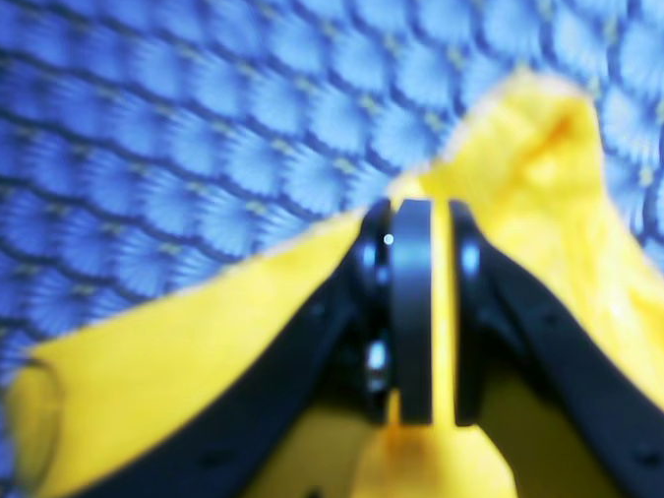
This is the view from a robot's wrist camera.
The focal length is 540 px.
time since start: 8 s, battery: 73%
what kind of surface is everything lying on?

it's a blue surface with a repeating scalloped, shell-like pattern.

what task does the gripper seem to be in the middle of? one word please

folding

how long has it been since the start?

8 seconds

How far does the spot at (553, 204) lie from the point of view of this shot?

19.8 cm.

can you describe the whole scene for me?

a dark two-fingered gripper is reaching in over a piece of bright yellow fabric. the fabric has some creases and a raised bunched part, and it lies on a blue patterned surface. the picture is quite blurry.

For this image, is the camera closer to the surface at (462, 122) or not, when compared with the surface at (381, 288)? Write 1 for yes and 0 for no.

0

